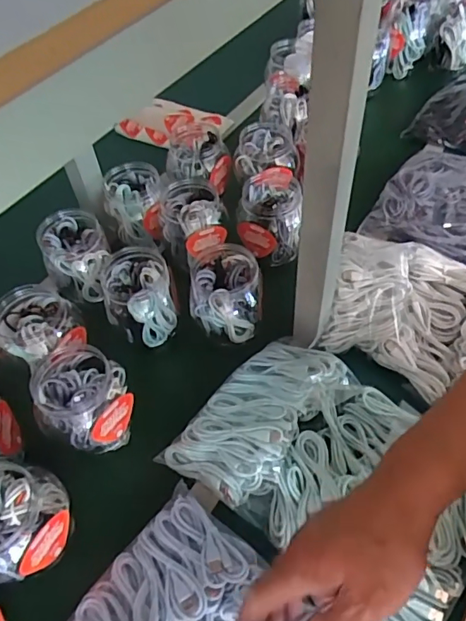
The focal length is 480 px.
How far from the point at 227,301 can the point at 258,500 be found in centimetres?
25.6

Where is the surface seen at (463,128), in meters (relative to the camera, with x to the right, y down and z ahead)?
(0.462, -0.365, 0.961)

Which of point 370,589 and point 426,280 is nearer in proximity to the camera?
point 370,589

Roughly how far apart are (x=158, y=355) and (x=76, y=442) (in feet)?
0.692

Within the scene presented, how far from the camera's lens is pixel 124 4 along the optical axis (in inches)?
8.77

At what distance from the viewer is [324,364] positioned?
2.115 ft

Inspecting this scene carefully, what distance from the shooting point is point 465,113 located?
3.164 feet

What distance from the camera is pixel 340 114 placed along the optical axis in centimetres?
54.1

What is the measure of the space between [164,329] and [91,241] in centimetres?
17.6

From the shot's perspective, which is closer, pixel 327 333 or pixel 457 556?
pixel 457 556

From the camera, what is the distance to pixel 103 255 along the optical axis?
746 millimetres

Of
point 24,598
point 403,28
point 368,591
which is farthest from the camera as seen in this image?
point 403,28

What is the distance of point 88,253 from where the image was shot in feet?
2.394

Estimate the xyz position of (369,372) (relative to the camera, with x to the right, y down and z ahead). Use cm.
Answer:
(19.3, 8.7, 68.2)

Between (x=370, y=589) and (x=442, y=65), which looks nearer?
(x=370, y=589)

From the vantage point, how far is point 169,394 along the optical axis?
30.94 inches

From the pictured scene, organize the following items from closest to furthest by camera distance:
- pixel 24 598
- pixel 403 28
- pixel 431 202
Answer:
pixel 24 598 < pixel 431 202 < pixel 403 28

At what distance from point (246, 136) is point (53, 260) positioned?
401mm

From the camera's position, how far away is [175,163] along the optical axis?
0.860m

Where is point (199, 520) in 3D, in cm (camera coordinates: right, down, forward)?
(-3.9, 24.5, 56.0)

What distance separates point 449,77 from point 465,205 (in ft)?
1.720

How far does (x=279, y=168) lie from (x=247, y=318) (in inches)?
11.53

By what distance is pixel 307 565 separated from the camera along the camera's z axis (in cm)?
32.0
